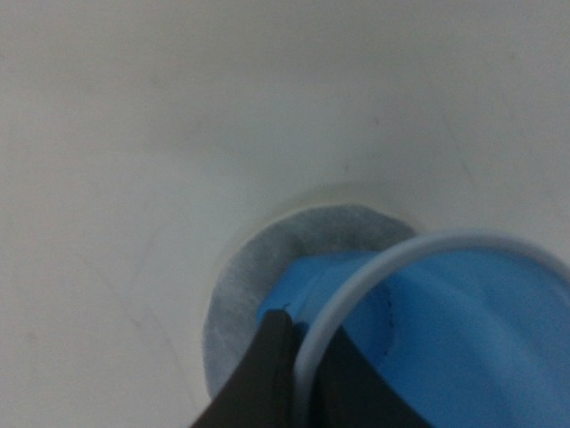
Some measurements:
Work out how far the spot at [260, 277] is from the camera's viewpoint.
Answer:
177 mm
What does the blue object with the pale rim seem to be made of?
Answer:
Probably plastic
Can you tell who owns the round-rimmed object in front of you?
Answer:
No, I can't tell who owns it from this photo.
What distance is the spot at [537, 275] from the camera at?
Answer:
187 mm
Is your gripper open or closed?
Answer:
It looks mostly closed, with its dark fingers on either side of a pale rim.
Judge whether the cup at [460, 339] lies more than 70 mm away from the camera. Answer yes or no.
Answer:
yes
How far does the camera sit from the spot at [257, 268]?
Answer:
177 mm
